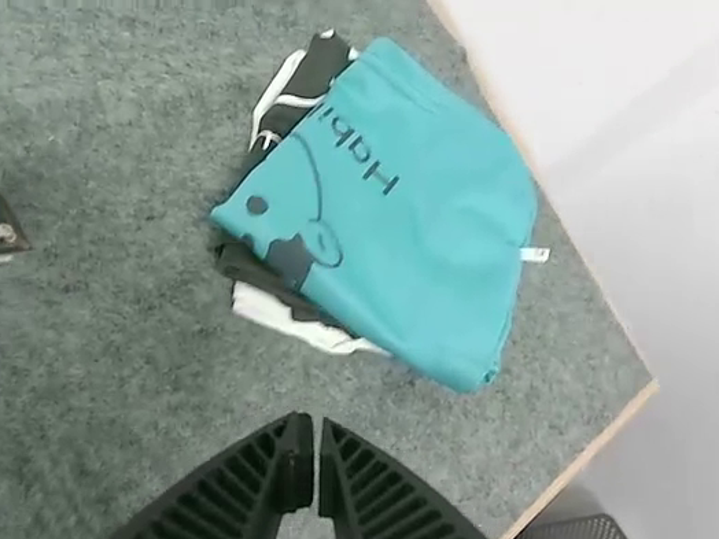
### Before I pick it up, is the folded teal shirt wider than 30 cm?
No.

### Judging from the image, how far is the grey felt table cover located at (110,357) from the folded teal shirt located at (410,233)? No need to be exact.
15 cm.

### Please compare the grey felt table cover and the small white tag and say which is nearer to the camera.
The grey felt table cover.

